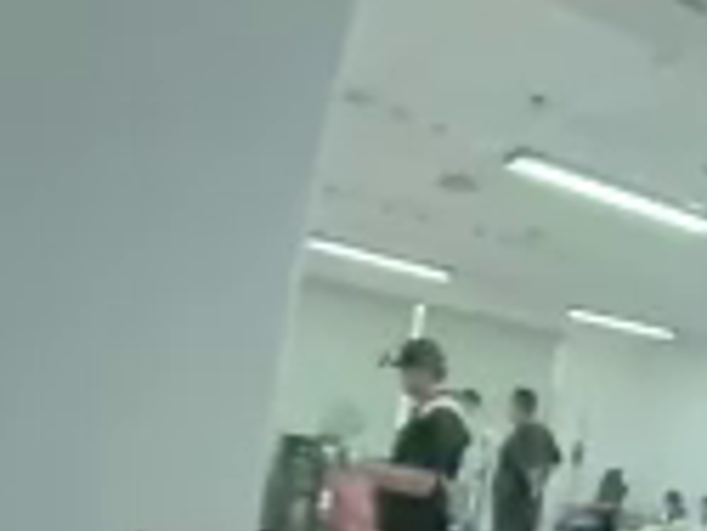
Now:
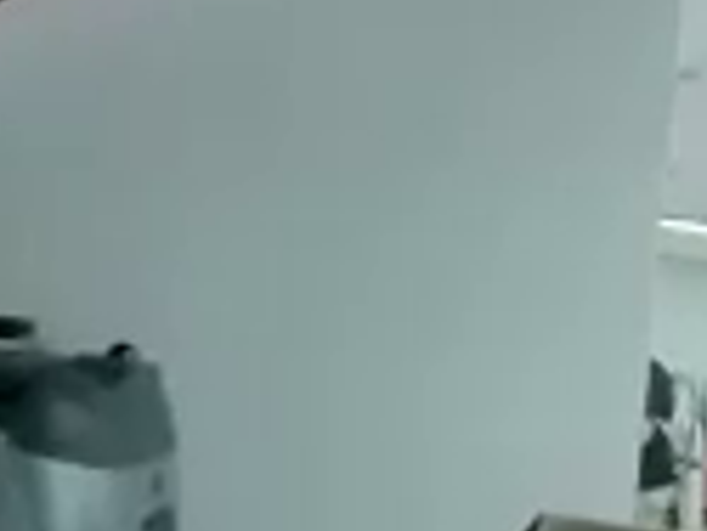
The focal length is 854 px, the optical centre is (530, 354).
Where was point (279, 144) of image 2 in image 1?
out of view
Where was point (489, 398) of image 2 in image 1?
[97, 406]
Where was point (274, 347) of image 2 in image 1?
out of view
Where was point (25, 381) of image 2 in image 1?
out of view
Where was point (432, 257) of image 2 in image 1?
[48, 245]
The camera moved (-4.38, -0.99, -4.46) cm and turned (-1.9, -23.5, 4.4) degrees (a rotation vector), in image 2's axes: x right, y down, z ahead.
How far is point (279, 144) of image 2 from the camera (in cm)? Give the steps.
Same point in image 1: out of view, so can't triangulate
Depth by eye ~ 143.5 cm
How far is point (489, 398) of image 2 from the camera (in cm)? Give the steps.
Same point in image 1: (97, 406)
Lens distortion: too large to triangulate
Depth by eye ~ 154.2 cm
